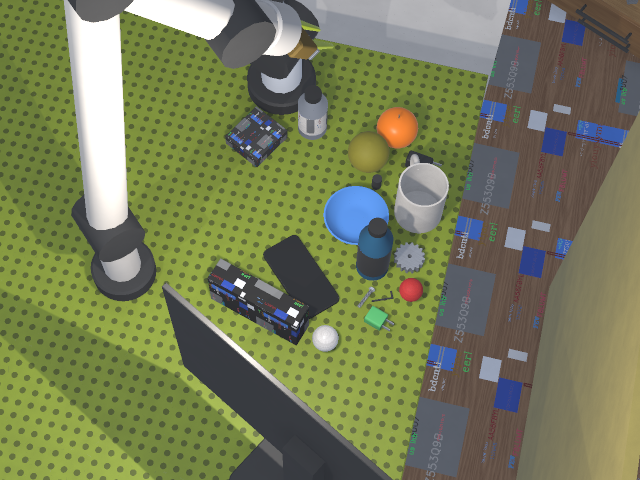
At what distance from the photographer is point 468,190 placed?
3.024 m

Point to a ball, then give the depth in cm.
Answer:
[411,289], 191.3 cm

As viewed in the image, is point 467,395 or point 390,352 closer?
point 390,352

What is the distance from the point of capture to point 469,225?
298.2 cm

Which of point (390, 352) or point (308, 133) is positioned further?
point (308, 133)

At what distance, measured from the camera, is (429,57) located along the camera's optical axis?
237.6 centimetres

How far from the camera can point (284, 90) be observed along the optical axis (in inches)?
81.22

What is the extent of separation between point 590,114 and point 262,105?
134.2 cm

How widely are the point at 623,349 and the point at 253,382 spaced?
61.4 cm

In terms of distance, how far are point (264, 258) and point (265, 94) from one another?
0.307m

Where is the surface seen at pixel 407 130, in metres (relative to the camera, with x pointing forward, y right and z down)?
(2.015, 0.152, -0.190)

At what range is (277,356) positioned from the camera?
6.237 ft

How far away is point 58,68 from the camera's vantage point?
212.6 centimetres

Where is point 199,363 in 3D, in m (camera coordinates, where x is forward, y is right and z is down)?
(1.681, -0.174, 0.179)

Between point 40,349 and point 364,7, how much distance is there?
3.011 ft

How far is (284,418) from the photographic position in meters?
1.540

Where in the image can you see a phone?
[301, 275]

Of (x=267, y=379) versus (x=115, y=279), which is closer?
(x=267, y=379)

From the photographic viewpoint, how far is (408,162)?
2031 mm
